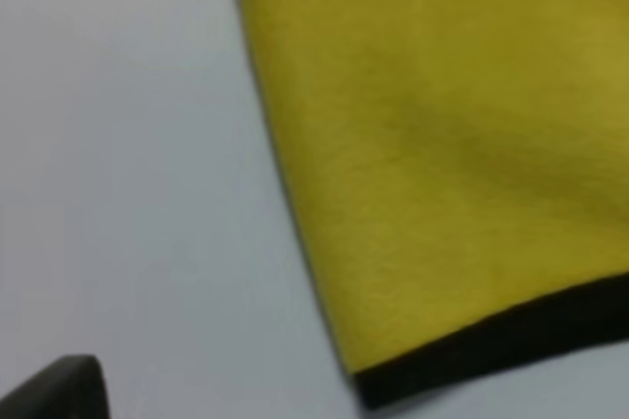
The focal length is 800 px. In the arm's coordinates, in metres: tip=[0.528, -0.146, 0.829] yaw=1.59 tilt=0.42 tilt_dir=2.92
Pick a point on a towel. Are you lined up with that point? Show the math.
Towel: pixel (542, 78)
Going straight down, the gripper lands at: (372, 317)
Gap right in the image ≈ 0.041 m
Gap up in the image ≈ 0.057 m
Image right, in the arm's axes = (cos(yaw), sin(yaw)) = (cos(1.59), sin(1.59)) = (-0.019, 1.000)
Image up, in the arm's axes = (-sin(yaw), cos(yaw)) = (-1.000, -0.019)
Move = gap right × image right + gap up × image up = 0.041 × (-0.019, 1.000) + 0.057 × (-1.000, -0.019) = (-0.058, 0.040) m
Goal = tip + move = (0.528, -0.146) + (-0.058, 0.040) = (0.470, -0.106) m
Distance to move = √((-0.058)² + 0.040²) = 0.070 m
Lined up (within 0.02 m)? 0.070 ≥ 0.02, so no
